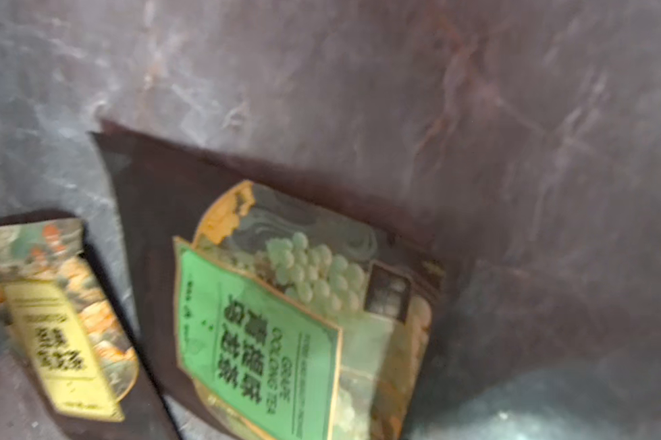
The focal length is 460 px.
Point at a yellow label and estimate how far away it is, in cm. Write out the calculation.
Location: (47, 324)
Edges: (26, 280), (91, 418)
Span in pixels = sqrt((91 - 26)^2 + (418 - 280)^2) = 153 px
Actual span ≈ 5.0 cm
Distance = focal length * actual span / span in pixels = 460 * 5.0 / 153 = 15.0 cm
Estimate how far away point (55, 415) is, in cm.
17.2
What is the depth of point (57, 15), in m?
0.102
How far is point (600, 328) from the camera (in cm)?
7.5
